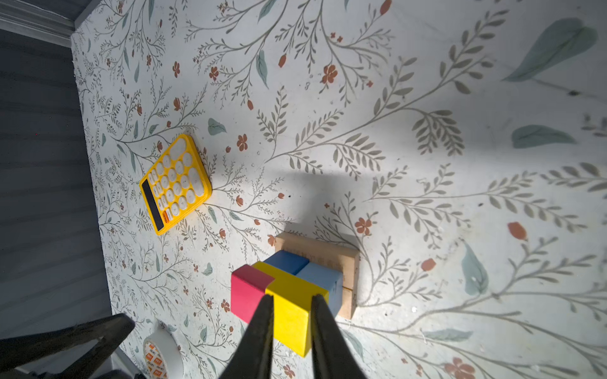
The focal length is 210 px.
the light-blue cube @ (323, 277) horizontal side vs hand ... right
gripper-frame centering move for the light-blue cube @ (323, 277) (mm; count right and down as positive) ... (24, 41)
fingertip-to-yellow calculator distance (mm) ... 246
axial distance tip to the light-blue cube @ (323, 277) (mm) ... 51
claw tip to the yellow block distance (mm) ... 36
